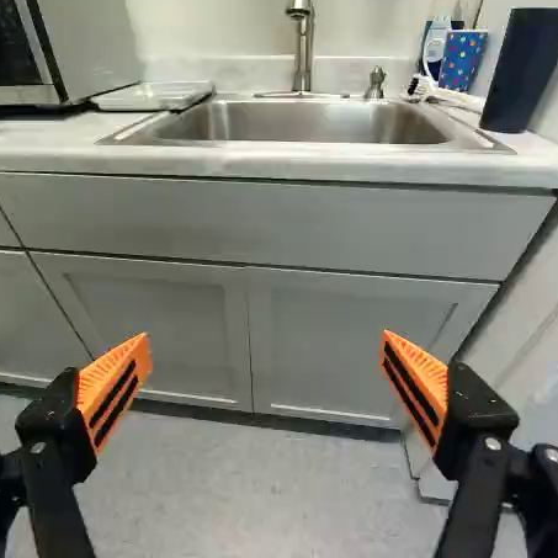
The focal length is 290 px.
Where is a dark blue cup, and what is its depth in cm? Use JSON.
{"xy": [529, 68], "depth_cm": 42.5}
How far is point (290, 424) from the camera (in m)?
0.920
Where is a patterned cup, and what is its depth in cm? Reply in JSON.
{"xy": [461, 60], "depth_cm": 65.6}
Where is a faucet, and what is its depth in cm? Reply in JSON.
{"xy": [301, 30], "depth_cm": 68.6}
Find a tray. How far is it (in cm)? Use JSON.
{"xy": [154, 96], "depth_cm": 68.7}
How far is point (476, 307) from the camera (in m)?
0.555
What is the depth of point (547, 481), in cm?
9.2
